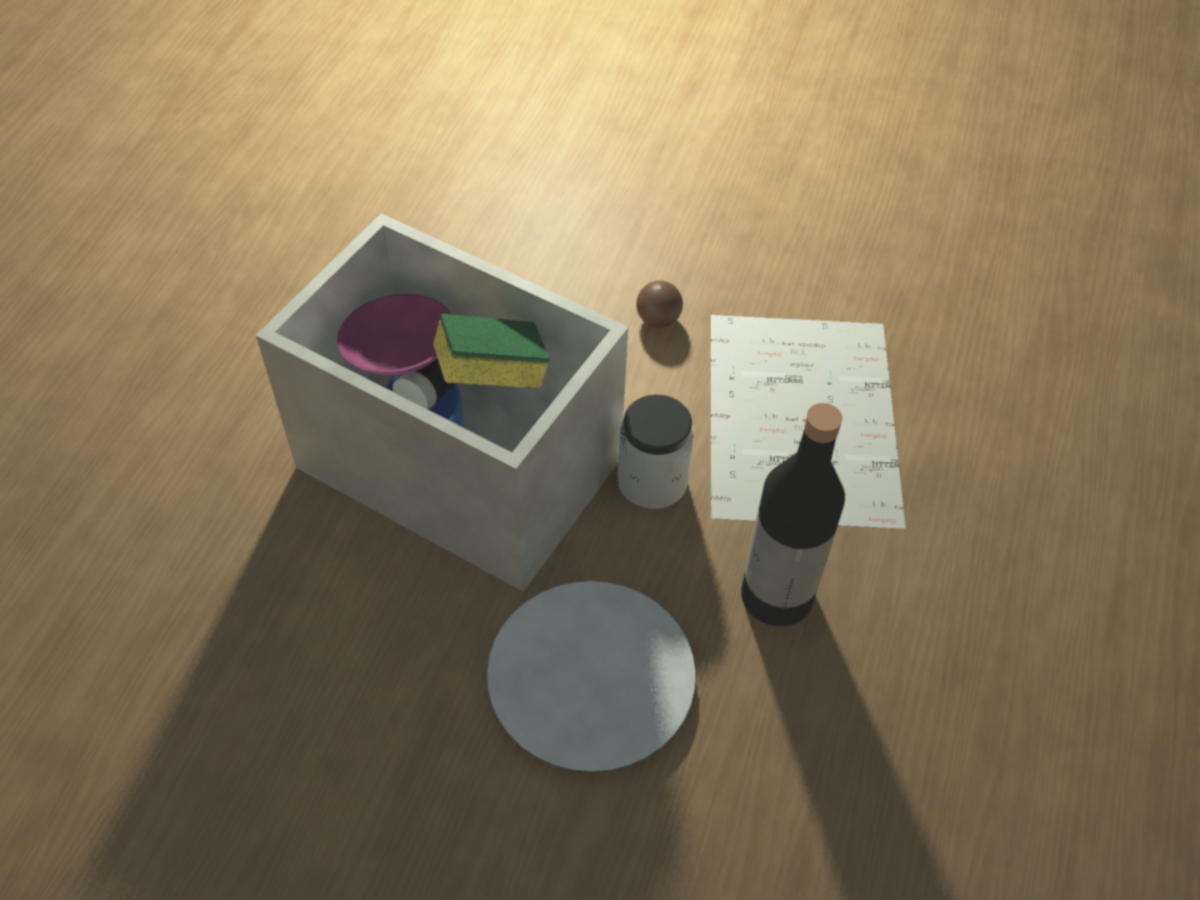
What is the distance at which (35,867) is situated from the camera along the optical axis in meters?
1.121

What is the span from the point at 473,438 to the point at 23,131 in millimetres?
976

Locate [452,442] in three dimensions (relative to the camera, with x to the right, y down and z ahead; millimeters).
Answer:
(-135, -7, 1150)

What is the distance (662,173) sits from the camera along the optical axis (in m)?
1.682

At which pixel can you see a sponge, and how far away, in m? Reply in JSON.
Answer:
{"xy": [490, 351], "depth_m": 1.205}

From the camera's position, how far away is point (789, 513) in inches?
44.37

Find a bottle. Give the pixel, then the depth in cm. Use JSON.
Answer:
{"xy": [795, 525], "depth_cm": 113.0}

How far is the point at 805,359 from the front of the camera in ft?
4.897

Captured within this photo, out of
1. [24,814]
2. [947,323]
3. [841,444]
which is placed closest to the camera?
[24,814]

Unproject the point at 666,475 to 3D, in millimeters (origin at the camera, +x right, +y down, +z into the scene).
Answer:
(69, 27, 1307)

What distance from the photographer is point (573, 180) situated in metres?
1.671

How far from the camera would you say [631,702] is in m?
1.222

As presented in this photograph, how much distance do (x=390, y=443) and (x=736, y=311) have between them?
0.515 m

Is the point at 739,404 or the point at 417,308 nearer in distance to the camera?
the point at 417,308

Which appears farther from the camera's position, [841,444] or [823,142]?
[823,142]

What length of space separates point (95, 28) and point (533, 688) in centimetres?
125.4

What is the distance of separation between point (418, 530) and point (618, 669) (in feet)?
0.865

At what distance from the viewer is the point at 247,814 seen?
1153mm

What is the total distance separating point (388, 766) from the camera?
1.183 metres
